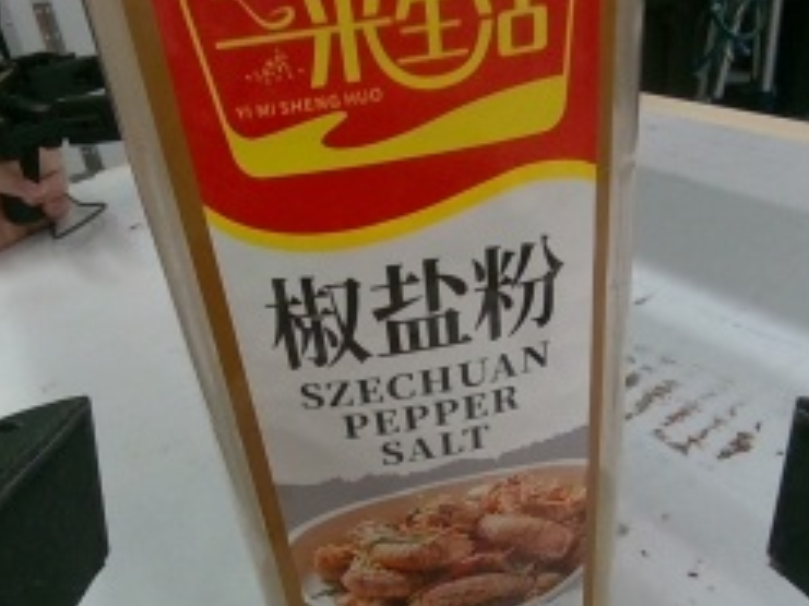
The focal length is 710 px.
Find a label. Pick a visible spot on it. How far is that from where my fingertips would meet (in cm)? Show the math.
Where the fingertips would meet: pixel (425, 423), depth ≈ 11.2 cm
Label: pixel (391, 119), depth ≈ 8.5 cm
Ahead = object depth − fingertip depth = 8.5 − 11.2 = -2.7 cm
Right of the fingertips ≈ -0.6 cm
Down from the fingertips ≈ -3.8 cm
Distance = √(ahead² + right² + down²) = √((-2.7)² + (-0.6)² + (-3.8)²) = 4.7 cm
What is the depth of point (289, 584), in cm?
12.6
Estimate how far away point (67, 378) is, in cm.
31.0
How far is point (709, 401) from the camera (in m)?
0.243
